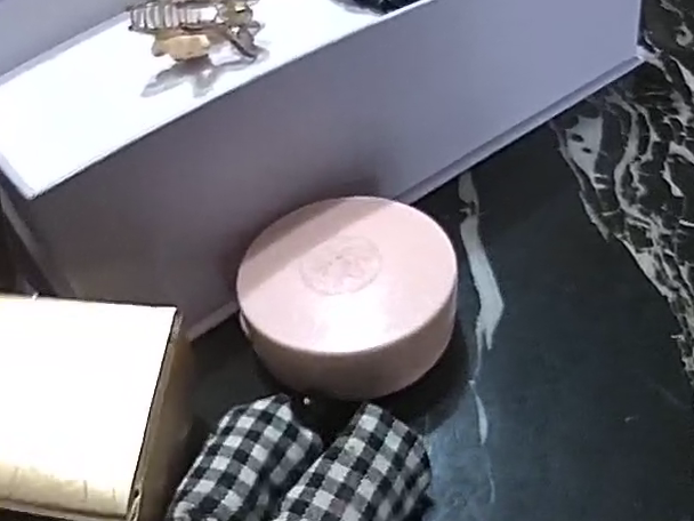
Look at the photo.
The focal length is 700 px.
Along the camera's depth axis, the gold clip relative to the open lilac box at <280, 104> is farther.
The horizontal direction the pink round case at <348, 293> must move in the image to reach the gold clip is left.
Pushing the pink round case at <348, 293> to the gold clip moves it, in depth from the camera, farther
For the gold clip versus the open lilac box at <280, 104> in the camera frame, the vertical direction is up.
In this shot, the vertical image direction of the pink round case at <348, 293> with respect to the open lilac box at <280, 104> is down.
